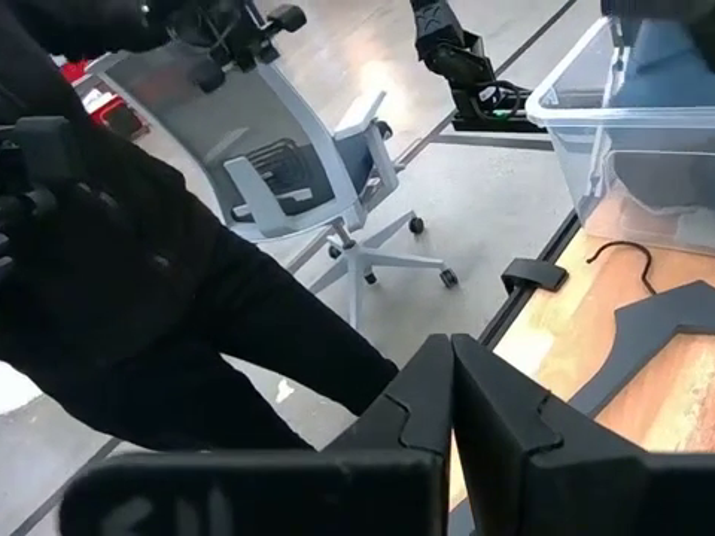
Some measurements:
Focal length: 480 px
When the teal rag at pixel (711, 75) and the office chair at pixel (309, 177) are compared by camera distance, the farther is the office chair.
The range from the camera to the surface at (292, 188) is 136.9 centimeters.
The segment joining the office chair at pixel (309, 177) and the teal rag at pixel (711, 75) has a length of 111.0 centimeters.
